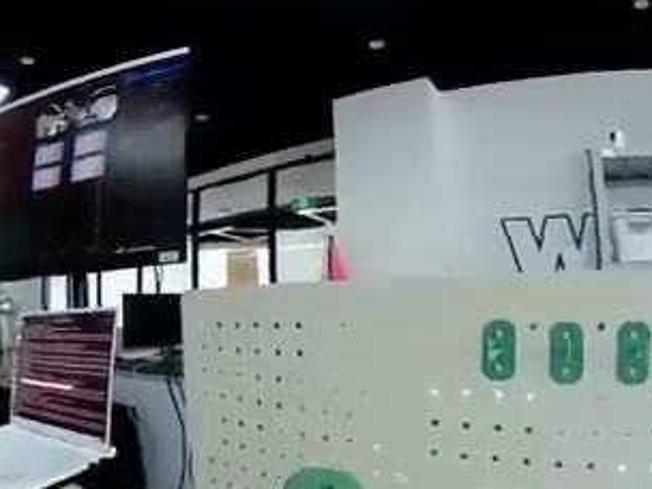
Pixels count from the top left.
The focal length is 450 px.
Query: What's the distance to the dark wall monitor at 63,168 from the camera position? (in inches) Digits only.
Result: 26.1
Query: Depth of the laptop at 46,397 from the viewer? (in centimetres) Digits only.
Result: 70.3
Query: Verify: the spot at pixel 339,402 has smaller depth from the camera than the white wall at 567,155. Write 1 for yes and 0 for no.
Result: 1
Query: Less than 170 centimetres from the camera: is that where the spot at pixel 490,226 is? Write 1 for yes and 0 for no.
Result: 0
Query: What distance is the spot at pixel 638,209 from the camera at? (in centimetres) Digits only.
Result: 221.7
